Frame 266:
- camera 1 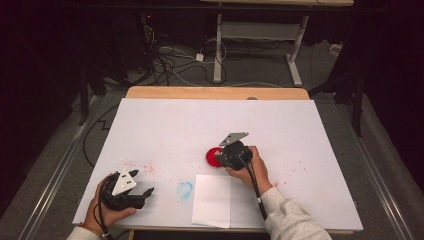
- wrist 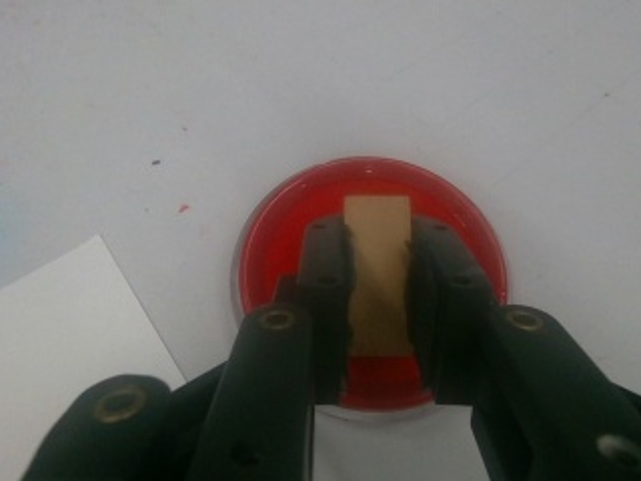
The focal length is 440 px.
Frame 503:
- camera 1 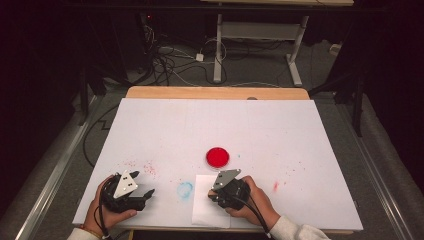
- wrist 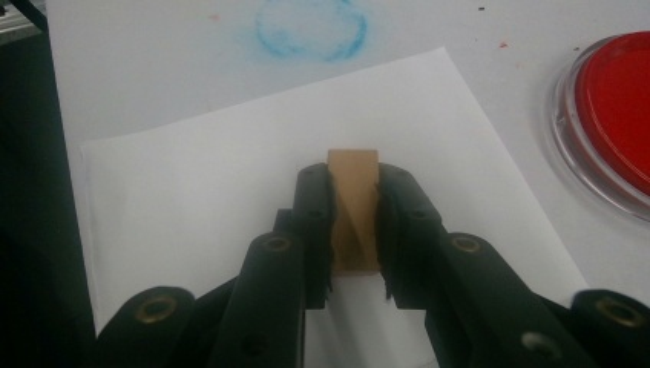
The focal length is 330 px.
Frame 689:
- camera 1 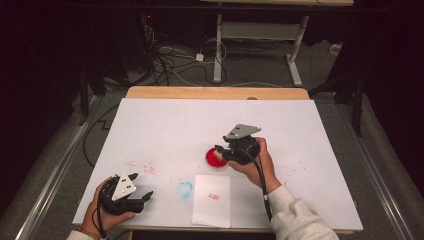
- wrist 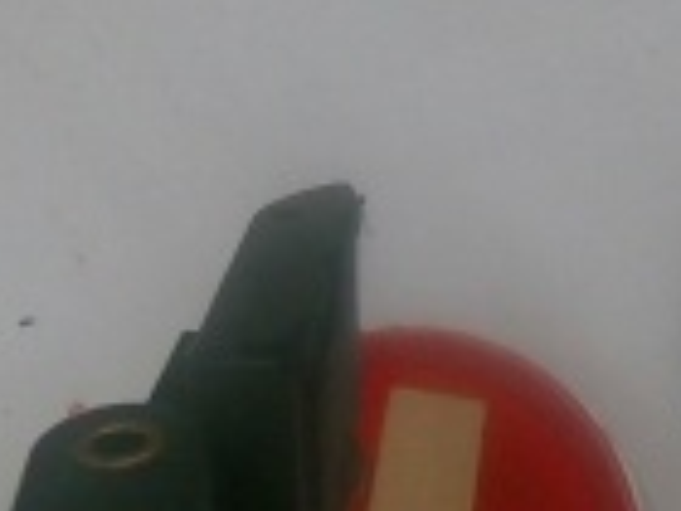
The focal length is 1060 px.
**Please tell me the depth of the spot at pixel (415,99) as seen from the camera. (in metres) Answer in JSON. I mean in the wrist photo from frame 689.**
{"result_m": 0.247}

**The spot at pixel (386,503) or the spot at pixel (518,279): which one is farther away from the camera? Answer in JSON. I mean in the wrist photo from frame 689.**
{"result": "spot at pixel (518,279)"}

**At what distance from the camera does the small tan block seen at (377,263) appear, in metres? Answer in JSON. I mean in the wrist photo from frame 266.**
{"result_m": 0.100}

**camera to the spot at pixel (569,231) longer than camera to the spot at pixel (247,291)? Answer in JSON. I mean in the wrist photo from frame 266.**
{"result": true}

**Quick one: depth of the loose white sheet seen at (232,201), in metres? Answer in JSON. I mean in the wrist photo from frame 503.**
{"result_m": 0.117}

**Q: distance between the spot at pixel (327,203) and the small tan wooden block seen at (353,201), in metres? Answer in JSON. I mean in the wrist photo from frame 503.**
{"result_m": 0.015}

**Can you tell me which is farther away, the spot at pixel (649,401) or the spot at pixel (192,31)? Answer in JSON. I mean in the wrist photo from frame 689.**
{"result": "spot at pixel (192,31)"}

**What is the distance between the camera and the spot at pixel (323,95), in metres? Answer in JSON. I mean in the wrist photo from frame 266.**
{"result_m": 0.170}

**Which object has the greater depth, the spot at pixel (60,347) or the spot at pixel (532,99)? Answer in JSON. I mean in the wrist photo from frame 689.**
{"result": "spot at pixel (532,99)"}

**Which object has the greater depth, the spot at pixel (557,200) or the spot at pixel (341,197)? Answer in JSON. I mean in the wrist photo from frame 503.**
{"result": "spot at pixel (557,200)"}

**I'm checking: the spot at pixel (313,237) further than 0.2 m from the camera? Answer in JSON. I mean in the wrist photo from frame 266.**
{"result": false}

